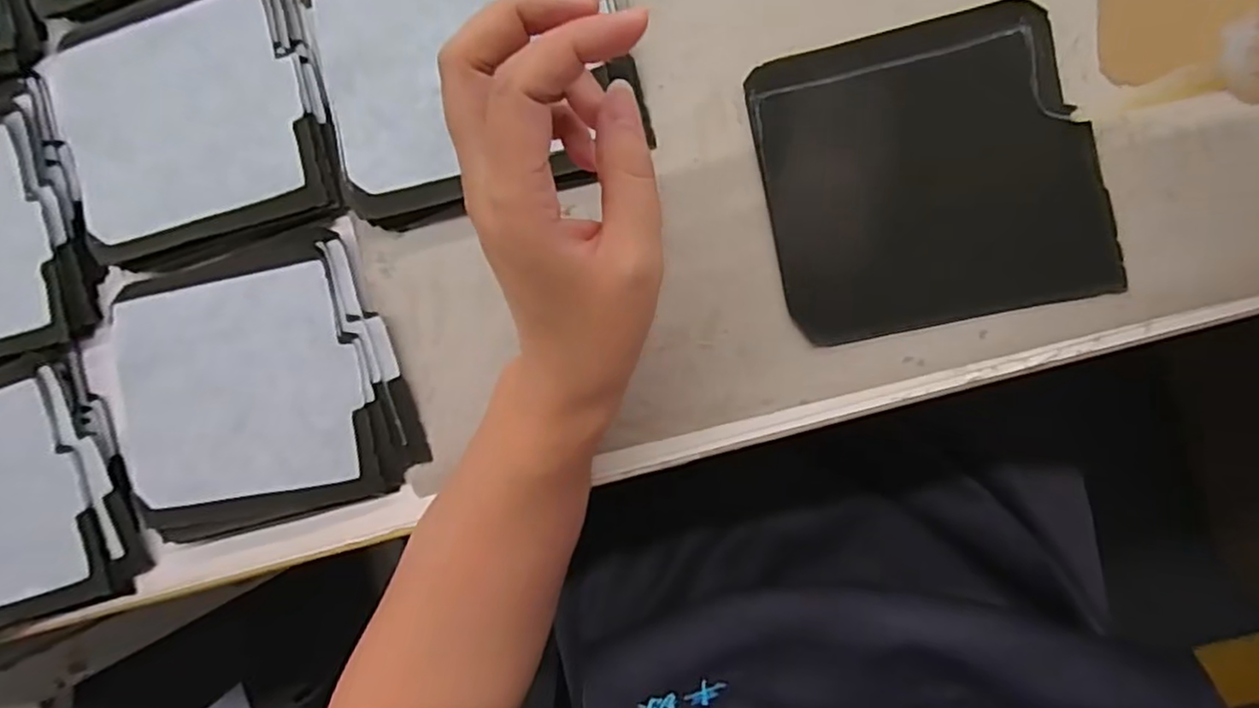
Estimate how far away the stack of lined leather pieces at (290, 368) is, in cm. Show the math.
Opposite edges: (121, 447), (399, 360)
Physical size ≈ 14.7 cm
Apparent size = √((399 - 121)² + (447 - 360)²) = 291 px
Focal length ≈ 680 px
Depth = focal length · physical size / apparent size = 680 · 14.7 / 291 = 34.4 cm
